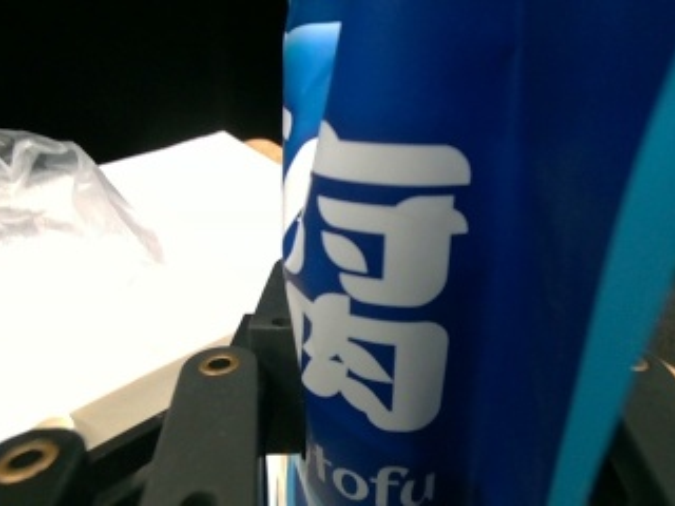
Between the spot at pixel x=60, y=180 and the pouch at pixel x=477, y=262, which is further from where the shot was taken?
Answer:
the spot at pixel x=60, y=180
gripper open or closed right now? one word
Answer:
Open
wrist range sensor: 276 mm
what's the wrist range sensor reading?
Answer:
276 mm
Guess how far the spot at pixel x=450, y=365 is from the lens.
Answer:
6.2 cm
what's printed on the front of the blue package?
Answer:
It has big white stylised characters with the word "tofu" in smaller letters below.
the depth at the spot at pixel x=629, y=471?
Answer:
5.8 cm
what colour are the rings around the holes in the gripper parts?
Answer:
brassy gold
